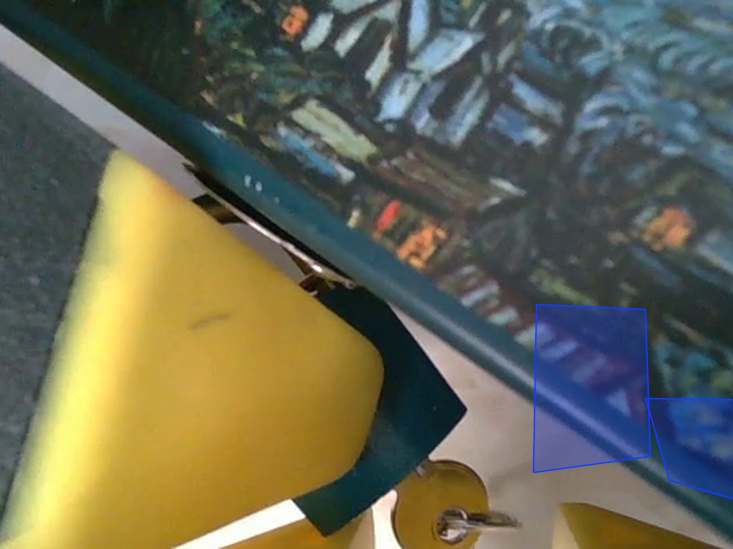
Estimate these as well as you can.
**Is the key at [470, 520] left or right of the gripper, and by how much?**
It's 1 millimetre to the right.

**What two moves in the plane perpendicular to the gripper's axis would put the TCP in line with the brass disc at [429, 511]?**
Move 5 millimetres to the left and 4 millimetres up.

